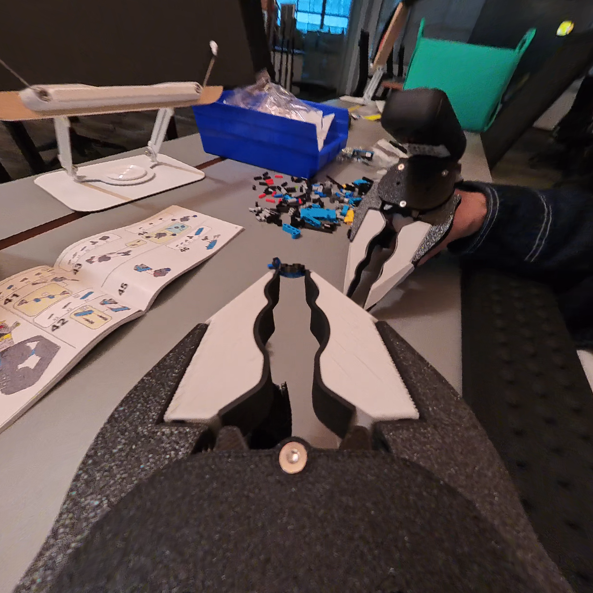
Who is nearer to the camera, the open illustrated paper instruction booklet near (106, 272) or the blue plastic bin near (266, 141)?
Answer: The open illustrated paper instruction booklet
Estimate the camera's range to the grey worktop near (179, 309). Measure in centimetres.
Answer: 25.0 cm
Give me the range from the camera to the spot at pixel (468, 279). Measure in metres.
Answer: 0.313 m
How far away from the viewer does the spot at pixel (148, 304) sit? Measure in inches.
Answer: 9.6 in
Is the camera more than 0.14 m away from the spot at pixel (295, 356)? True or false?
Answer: True
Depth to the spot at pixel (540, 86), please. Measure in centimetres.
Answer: 78.0 cm
